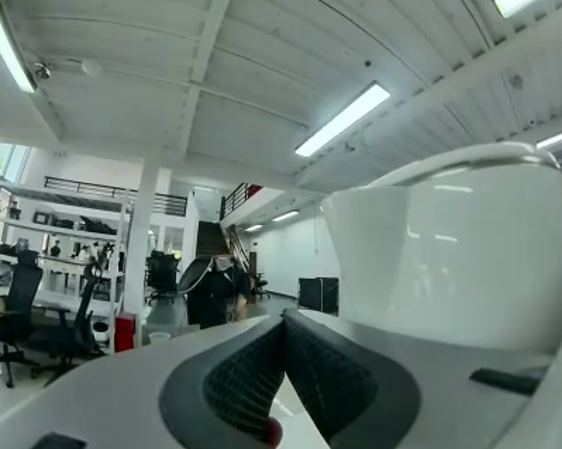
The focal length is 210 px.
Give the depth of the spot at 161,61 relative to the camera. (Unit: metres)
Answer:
About 1.345 m.
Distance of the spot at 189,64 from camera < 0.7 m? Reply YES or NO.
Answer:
NO
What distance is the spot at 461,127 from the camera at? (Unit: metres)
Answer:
Maybe 2.027 m.
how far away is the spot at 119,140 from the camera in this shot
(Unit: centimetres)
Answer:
Roughly 235.4 cm from the viewpoint.
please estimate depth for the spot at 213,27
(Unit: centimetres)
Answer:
It's about 100.1 cm away.
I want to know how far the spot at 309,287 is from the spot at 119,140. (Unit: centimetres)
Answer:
Somewhere around 404.5 cm.
